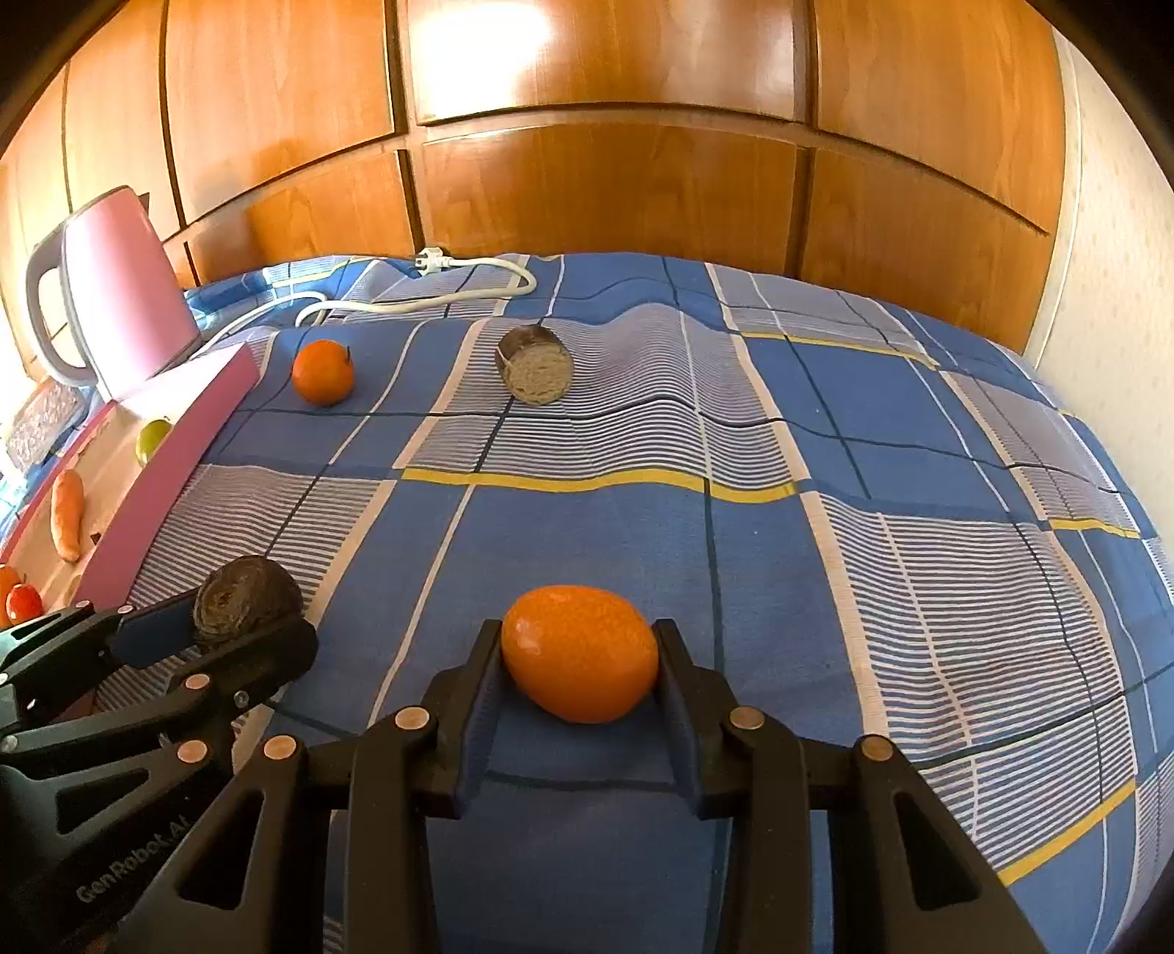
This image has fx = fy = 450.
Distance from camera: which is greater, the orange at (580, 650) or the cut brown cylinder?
the cut brown cylinder

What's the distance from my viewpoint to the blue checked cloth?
5.9 inches

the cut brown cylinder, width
1.3 inches

